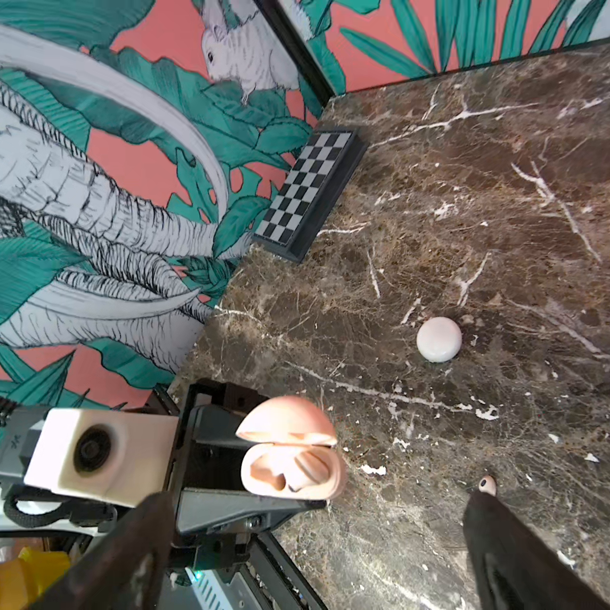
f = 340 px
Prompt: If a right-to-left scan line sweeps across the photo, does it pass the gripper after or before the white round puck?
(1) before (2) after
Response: (2) after

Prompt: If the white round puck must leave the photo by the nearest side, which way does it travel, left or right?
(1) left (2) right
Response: (2) right

